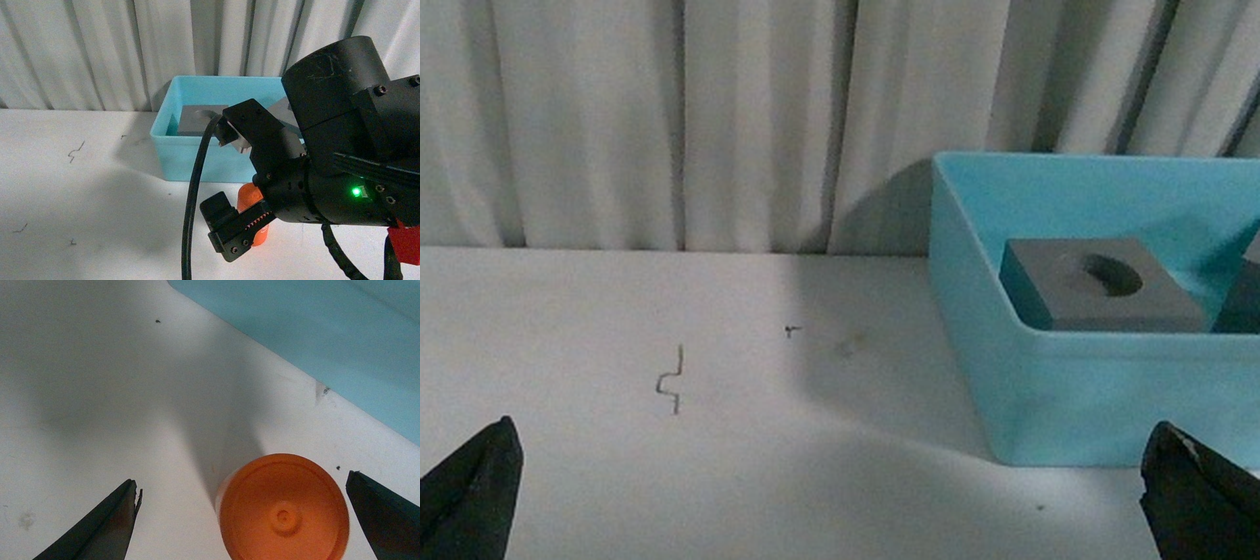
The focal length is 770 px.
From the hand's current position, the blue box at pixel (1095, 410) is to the right.
